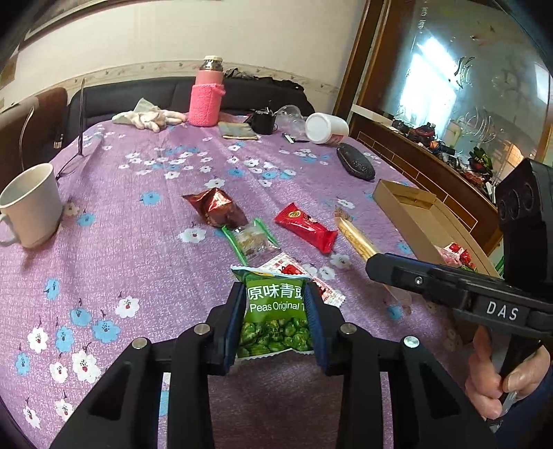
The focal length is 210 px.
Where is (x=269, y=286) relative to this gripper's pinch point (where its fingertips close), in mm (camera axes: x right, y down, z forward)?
(-3, -7, -22)

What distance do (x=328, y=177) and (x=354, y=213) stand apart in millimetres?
103

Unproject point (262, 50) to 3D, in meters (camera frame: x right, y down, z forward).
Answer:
(-0.099, -1.399, 1.190)

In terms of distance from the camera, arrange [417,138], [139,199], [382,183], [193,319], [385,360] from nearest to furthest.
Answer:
[385,360] < [193,319] < [139,199] < [382,183] < [417,138]

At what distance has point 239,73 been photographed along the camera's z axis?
1.22m

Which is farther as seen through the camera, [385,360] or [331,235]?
[331,235]

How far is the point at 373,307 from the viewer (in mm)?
177

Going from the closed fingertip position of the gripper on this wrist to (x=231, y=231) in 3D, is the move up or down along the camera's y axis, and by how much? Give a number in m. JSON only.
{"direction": "up", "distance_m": 0.035}

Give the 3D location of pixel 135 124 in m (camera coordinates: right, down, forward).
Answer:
(-0.346, -0.267, 0.393)

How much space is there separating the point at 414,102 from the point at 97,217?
64.93 inches

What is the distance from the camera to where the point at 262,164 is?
1.069 ft

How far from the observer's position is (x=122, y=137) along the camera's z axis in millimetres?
345

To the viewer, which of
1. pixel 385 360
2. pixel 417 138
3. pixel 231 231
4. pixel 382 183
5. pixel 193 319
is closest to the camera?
pixel 385 360

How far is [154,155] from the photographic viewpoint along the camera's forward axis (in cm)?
30.3

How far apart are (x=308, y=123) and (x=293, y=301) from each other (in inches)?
20.86

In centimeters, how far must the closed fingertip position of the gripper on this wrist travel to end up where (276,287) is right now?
2.3

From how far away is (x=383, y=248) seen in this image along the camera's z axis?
0.25 meters

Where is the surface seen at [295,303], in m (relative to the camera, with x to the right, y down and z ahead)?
(0.011, 0.037, 0.106)

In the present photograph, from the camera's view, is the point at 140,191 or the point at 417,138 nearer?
the point at 140,191

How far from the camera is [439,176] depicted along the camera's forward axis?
0.79 meters

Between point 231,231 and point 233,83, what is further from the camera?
point 233,83

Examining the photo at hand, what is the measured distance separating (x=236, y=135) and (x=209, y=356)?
45.4cm

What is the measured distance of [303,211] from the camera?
25.9 centimetres

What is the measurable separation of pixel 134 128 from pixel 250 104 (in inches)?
43.77

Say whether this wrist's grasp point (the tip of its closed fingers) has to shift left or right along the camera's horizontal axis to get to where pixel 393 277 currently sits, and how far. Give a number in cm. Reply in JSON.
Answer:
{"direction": "right", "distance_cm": 7.6}

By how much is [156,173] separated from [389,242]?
1.120ft

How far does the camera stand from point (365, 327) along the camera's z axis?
0.16 meters
